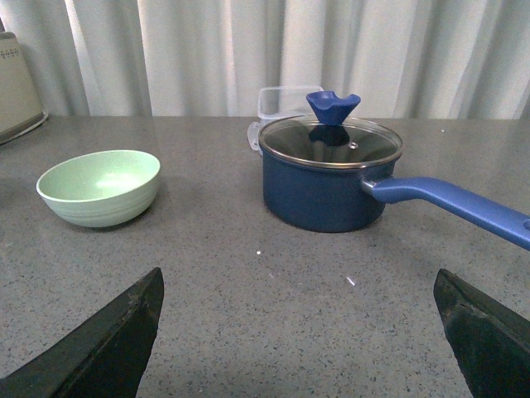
The separation between the fingertips and the green bowl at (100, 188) measures 41 cm.
